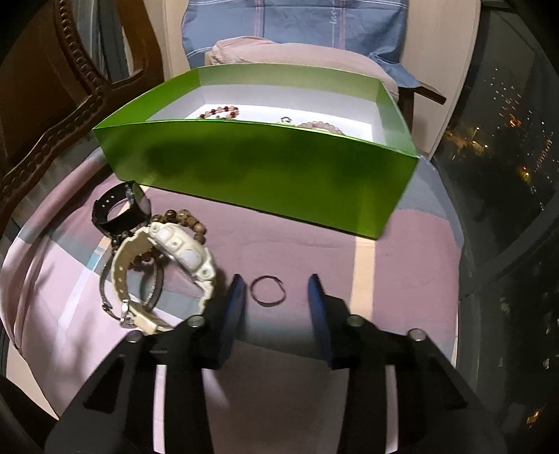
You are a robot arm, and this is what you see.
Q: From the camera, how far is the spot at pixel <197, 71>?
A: roughly 0.256 m
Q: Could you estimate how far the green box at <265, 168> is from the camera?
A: roughly 0.126 m
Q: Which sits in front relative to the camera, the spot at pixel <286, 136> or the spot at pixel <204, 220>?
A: the spot at pixel <286, 136>
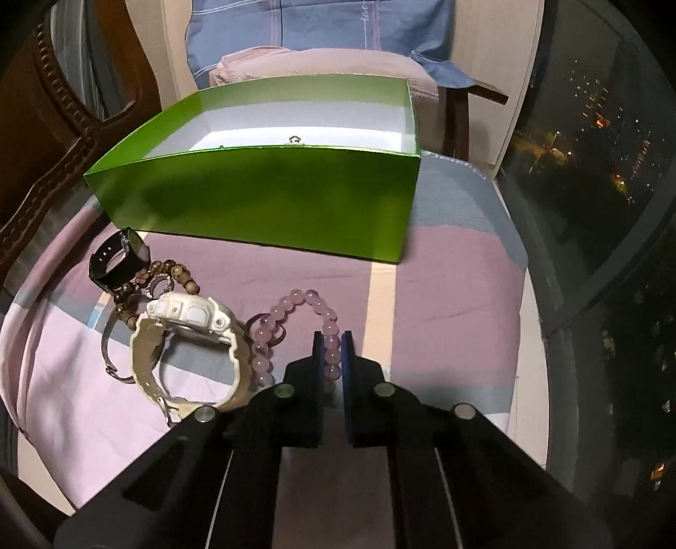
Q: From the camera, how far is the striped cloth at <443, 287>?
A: roughly 0.145 m
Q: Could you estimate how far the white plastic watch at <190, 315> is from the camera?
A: roughly 0.098 m
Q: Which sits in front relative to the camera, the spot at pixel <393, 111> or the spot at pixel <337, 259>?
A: the spot at pixel <337, 259>
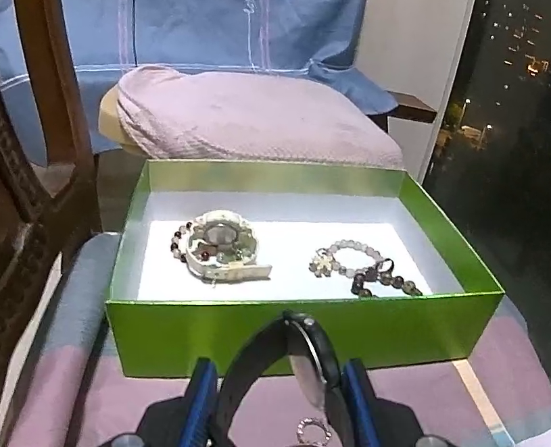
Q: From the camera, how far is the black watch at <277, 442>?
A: roughly 0.233 m
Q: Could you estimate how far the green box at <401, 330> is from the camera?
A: roughly 0.269 m
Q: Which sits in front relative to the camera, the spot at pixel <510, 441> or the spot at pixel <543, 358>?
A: the spot at pixel <510, 441>
